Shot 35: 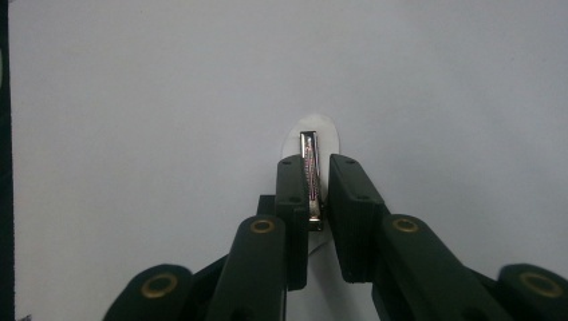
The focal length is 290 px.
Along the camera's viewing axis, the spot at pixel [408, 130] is 4.7 inches out.
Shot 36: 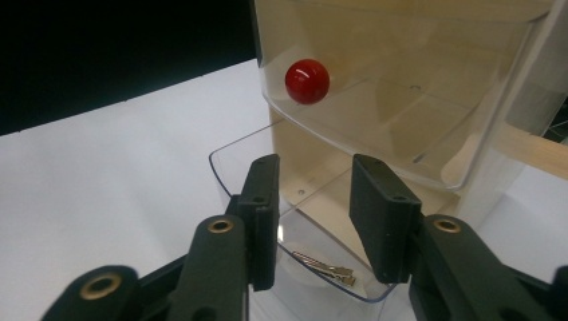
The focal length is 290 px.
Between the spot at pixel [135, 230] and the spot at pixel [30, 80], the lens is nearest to the spot at pixel [135, 230].
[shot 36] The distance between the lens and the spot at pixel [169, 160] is 12.4 inches.
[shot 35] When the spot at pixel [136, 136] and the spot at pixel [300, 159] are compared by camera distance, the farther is the spot at pixel [136, 136].
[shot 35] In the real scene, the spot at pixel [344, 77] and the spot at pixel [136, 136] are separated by 3.8 inches, point to point.
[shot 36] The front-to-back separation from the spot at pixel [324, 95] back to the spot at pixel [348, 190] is 4.8 inches.
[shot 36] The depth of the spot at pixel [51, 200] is 10.6 inches.
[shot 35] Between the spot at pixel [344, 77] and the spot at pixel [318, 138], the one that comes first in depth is the spot at pixel [318, 138].
